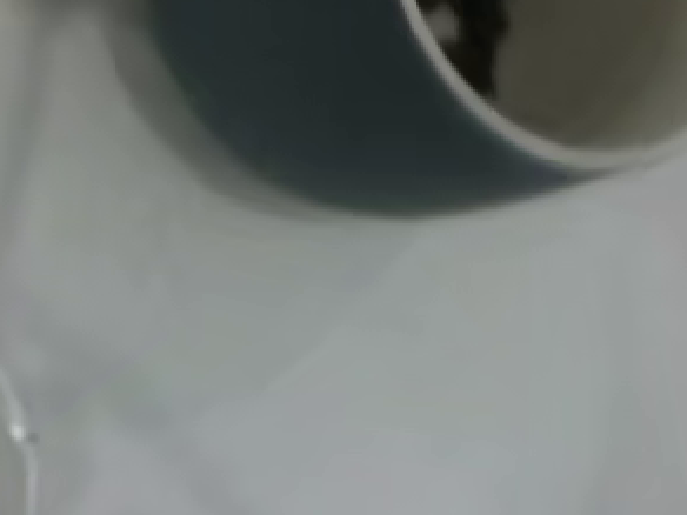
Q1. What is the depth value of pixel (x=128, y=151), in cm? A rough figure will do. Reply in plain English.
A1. In this image, the depth of pixel (x=128, y=151) is roughly 29 cm.

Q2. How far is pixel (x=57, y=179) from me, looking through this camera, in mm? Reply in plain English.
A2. The camera is separated from pixel (x=57, y=179) by 284 mm.

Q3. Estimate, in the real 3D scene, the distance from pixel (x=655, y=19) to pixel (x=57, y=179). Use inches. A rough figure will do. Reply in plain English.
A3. The segment joining pixel (x=655, y=19) and pixel (x=57, y=179) has a length of 5 in.

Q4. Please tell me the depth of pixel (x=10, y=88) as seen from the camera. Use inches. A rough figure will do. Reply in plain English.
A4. In this image, the depth of pixel (x=10, y=88) is roughly 11 in.

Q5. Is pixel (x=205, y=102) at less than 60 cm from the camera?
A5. yes

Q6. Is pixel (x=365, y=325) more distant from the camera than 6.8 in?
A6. yes

